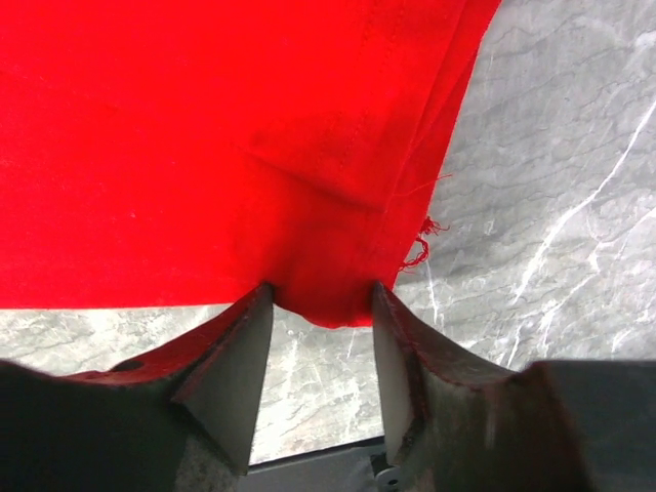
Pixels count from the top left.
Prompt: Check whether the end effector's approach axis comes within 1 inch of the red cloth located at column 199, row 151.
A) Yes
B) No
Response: B)

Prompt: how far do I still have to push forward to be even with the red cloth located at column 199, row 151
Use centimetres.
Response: 1.6 centimetres.

